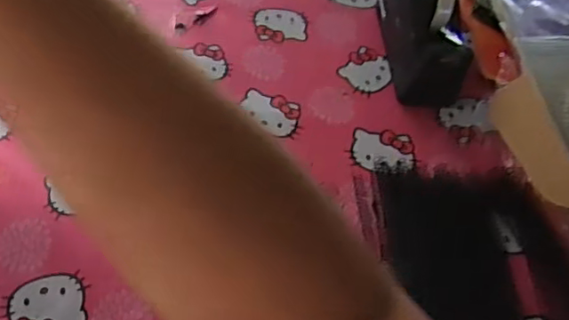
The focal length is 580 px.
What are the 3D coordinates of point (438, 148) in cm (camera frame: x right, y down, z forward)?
(18.8, -1.3, 80.2)

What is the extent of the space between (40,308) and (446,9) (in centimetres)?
62.2

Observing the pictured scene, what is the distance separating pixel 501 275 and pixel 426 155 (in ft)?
0.561

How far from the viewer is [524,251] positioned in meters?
0.726

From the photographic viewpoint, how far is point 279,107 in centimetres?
79.5

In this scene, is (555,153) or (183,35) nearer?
(555,153)

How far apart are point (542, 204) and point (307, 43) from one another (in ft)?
1.200

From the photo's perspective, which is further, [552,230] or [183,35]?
[183,35]

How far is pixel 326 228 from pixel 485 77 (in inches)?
28.37

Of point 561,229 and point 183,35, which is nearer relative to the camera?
point 561,229

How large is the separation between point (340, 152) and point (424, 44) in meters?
0.172

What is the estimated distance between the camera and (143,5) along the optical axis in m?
0.854

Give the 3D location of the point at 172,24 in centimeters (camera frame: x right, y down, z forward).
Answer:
(-16.4, -19.6, 84.0)

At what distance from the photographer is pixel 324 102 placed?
0.813 meters

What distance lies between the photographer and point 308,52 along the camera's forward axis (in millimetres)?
867

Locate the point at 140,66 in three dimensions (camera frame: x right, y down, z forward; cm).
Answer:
(-5.0, -3.3, 19.9)

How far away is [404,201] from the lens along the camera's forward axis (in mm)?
731

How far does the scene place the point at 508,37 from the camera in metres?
0.892

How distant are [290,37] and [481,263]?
1.311 feet

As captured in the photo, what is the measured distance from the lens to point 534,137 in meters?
0.769

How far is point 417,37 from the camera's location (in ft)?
2.633
